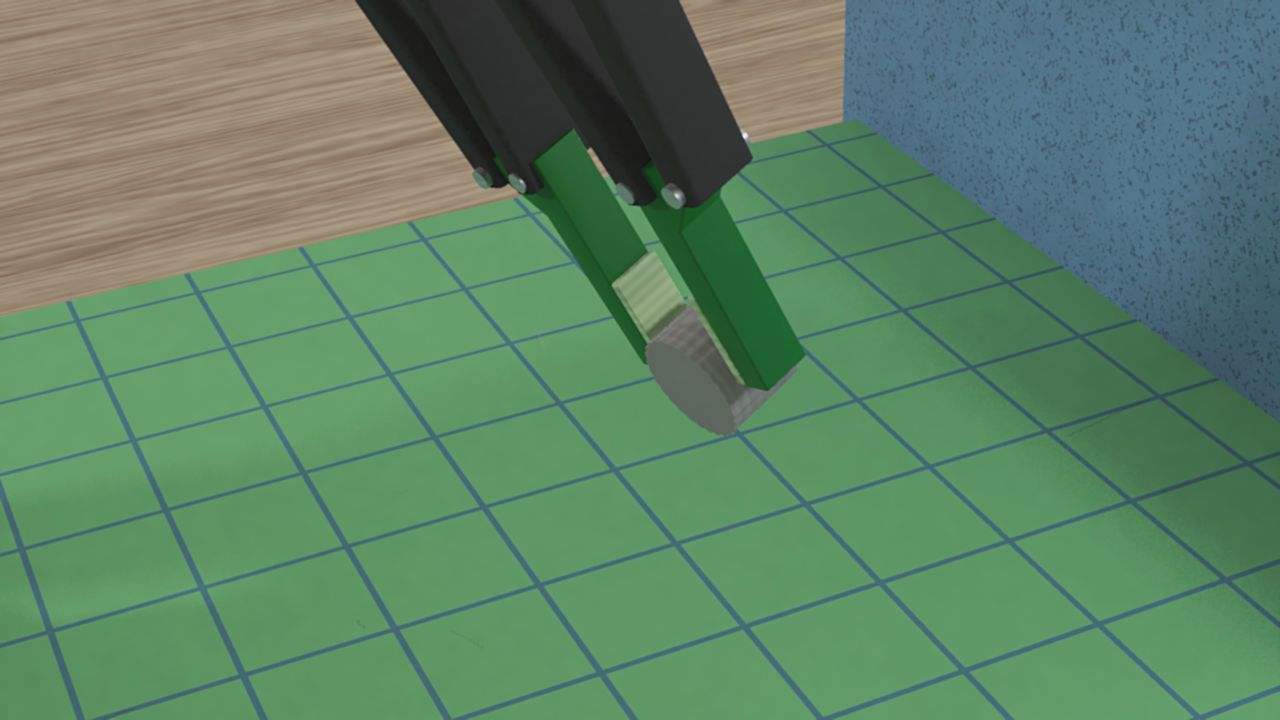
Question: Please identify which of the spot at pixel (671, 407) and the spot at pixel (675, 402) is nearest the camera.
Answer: the spot at pixel (675, 402)

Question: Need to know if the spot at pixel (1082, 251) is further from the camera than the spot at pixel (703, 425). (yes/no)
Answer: yes

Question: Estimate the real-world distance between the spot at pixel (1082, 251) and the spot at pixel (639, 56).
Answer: 44.4 centimeters

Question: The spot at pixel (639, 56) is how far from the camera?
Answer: 33.7 centimeters

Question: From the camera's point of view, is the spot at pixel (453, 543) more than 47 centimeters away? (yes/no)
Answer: yes

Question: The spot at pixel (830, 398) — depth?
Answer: 69.0 centimeters

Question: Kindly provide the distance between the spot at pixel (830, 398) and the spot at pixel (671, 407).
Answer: 5.4 centimeters

